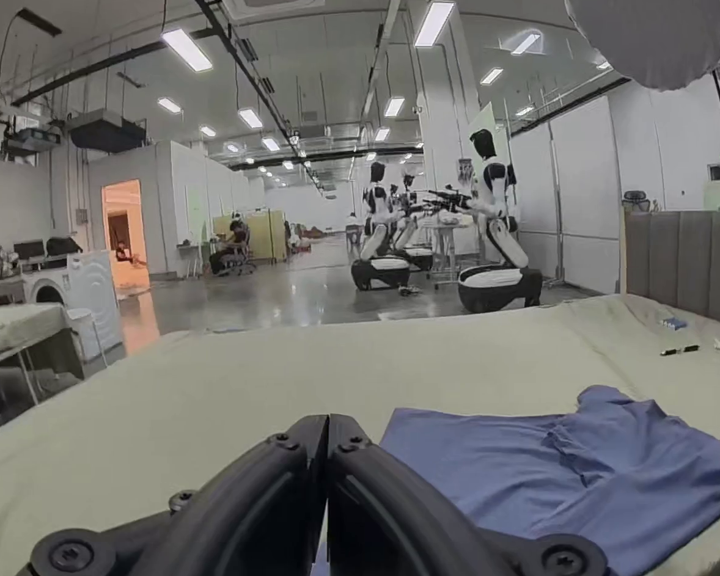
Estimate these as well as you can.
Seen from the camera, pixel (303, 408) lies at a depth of 674 mm.
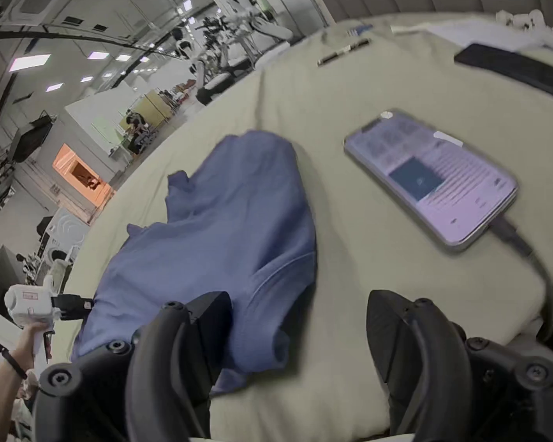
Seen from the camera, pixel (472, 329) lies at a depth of 72 mm.
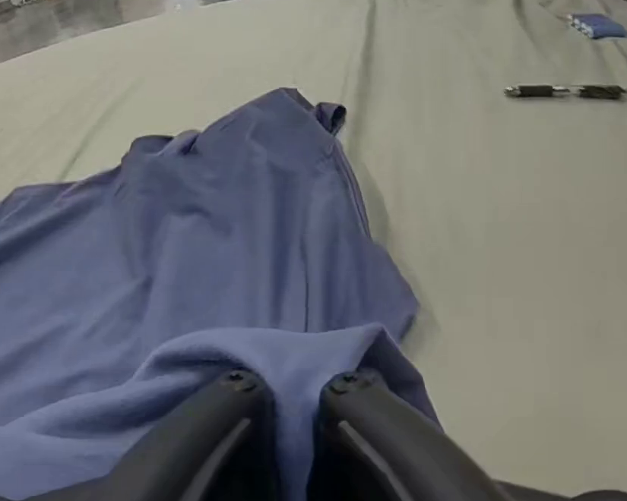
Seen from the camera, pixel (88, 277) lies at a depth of 306 mm.
